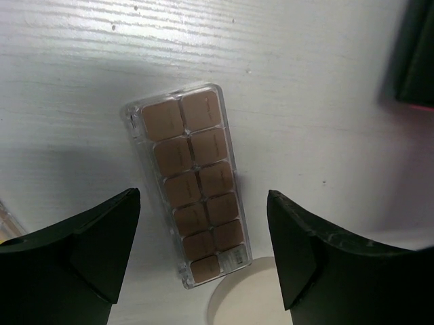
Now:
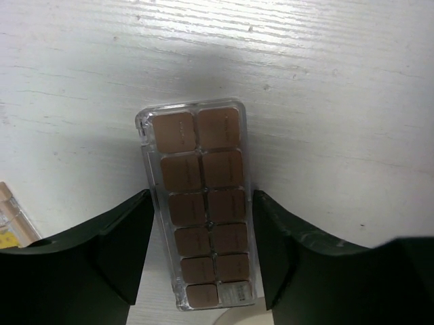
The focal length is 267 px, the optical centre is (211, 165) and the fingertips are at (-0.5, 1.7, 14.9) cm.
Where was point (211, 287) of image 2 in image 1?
[213, 258]
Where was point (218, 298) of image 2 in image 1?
[220, 267]
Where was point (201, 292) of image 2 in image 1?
[204, 265]
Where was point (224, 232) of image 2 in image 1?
[218, 204]
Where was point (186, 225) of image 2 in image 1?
[184, 205]
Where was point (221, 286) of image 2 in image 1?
[221, 255]
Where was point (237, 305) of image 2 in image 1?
[236, 269]
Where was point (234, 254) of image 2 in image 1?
[229, 222]
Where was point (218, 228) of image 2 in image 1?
[212, 201]
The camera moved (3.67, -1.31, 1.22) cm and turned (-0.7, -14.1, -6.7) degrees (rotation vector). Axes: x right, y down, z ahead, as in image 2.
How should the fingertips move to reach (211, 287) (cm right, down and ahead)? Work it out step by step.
Same point in image 1: (213, 258)
Lens distortion: small
With the camera's turn undone = (213, 258) rotated by (0.7, 14.1, 6.7) degrees = (269, 260)
Disparity in x = 269 - 211 = 58 px
Pixels from centre = 269 - 211 = 58 px
Depth = (focal length * move right - pixels from centre * move ahead) / disparity = (267 * 3.67 - 58 * 1.22) / 58 = (979.89 - 70.76) / 58 = 909.13 / 58 = 15.7 cm
Right of the camera = (x - centre x) * depth / focal length = (211 - 211) * 15.7 / 267 = 0.0 cm
Down from the camera = (y - centre y) * depth / focal length = (287 - 165) * 15.7 / 267 = 7.2 cm
From the fingertips = (right, down, depth) - fingertips = (0.0, 7.2, 15.7) - (-0.5, 1.7, 14.9) = (0.5, 5.5, 0.8) cm
Between the fingers? no
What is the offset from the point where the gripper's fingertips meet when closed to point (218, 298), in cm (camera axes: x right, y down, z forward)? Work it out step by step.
Same point in image 1: (220, 267)
Lens distortion: small
With the camera's turn undone = (220, 267) rotated by (0.7, 14.1, 6.7) degrees = (275, 271)
Disparity in x = 275 - 218 = 57 px
Pixels from centre = 275 - 211 = 64 px
Depth = (focal length * move right - pixels from centre * move ahead) / disparity = (267 * 3.67 - 64 * 1.22) / 57 = (979.89 - 78.08) / 57 = 901.81 / 57 = 15.8 cm
Right of the camera = (x - centre x) * depth / focal length = (218 - 211) * 15.8 / 267 = 0.4 cm
Down from the camera = (y - centre y) * depth / focal length = (298 - 165) * 15.8 / 267 = 7.9 cm
From the fingertips = (right, down, depth) - fingertips = (0.4, 7.9, 15.8) - (-0.5, 1.7, 14.9) = (0.9, 6.2, 0.9) cm
Between the fingers? no
